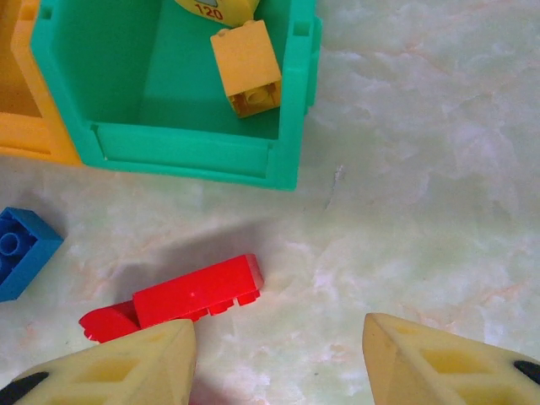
Operator: If the fingertips moved straight toward the orange bin at x=32, y=130 and could travel 0.3 meters, would they fall short of it? True or false?
Robot: false
Operator: In which horizontal direction in the image should the gripper be moved to line up with the red lego brick at x=105, y=324?
Robot: left
Operator: Hey, if I nudge the gripper 0.03 meters forward, are the fingertips going to end up past the red lego brick at x=105, y=324? True or false?
Robot: false
Operator: relative to the blue brick at x=29, y=242, is the orange bin at x=32, y=130 down or up in the photo
Robot: up
Operator: When the red lego brick at x=105, y=324 is moved to the blue brick at x=29, y=242, is the motion up or down in the image?
Robot: up
Operator: Toward which side of the image, left or right, must the blue brick at x=29, y=242 move to be horizontally centred?
Robot: right
Operator: would the gripper's fingertips end up short of the blue brick at x=29, y=242 after going 0.24 meters forward? True or false?
Robot: false
